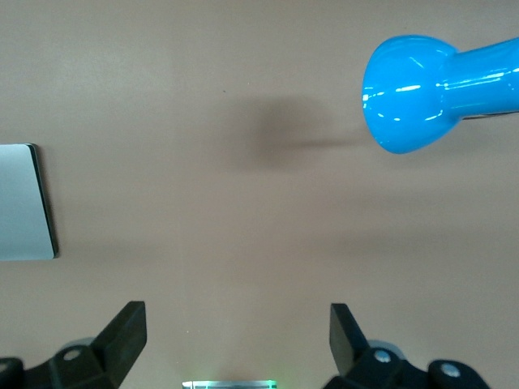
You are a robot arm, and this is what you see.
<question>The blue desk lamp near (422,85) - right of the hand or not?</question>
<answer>Yes</answer>
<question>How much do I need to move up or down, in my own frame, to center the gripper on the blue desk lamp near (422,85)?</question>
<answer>The blue desk lamp near (422,85) is 0.142 metres up.</answer>
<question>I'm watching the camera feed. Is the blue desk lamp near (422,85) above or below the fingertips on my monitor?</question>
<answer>In the 2D image, the blue desk lamp near (422,85) is above the fingertips.</answer>
